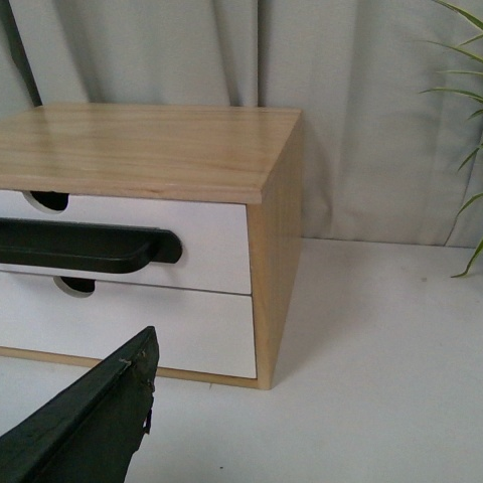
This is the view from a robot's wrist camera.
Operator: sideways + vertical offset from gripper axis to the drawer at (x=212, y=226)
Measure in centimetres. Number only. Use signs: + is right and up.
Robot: [-5.9, -6.5]
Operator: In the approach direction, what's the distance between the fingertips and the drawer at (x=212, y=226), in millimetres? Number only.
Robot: 186
